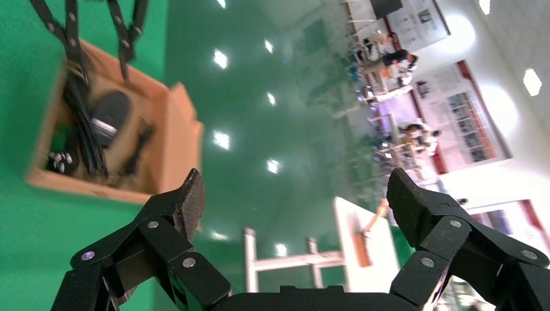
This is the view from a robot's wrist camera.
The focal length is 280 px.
Find the mouse. Give the pixel, then the depth in centimetres. Answer: (x=107, y=113), 46.9 cm
Say the depth of the point at (x=46, y=35). Reply in plain English. Answer: The camera sees the point at (x=46, y=35) at a depth of 44.3 cm.
How far off is the point at (x=69, y=113) from whoever took this picture? Reply in plain English. Answer: The point at (x=69, y=113) has a depth from the camera of 43.7 cm.
